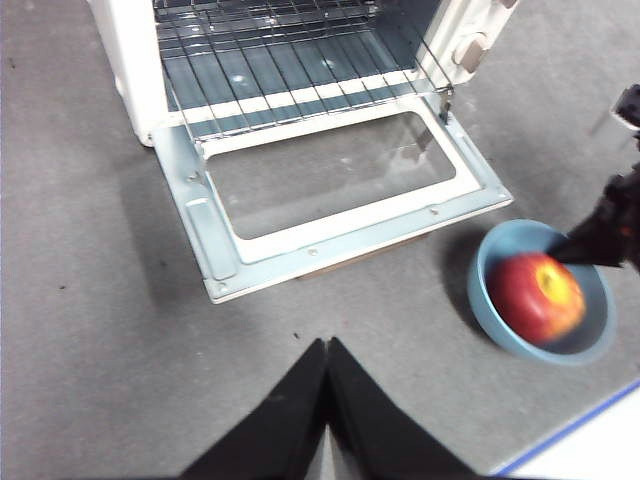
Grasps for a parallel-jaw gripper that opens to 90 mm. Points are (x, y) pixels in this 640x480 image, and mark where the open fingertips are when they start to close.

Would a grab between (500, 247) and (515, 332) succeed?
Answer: No

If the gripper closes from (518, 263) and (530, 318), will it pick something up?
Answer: No

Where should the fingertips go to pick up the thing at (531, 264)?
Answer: [[528, 249], [551, 338]]

